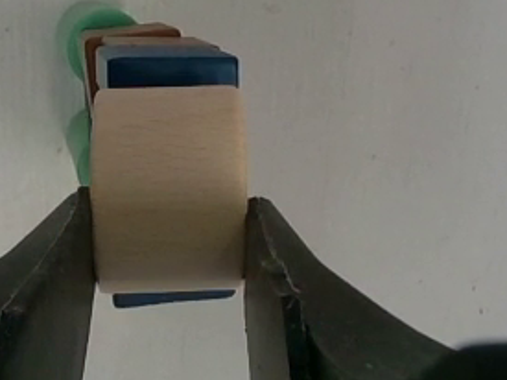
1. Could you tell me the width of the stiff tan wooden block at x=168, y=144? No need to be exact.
0.03 metres
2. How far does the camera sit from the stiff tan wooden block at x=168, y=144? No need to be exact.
0.14 metres
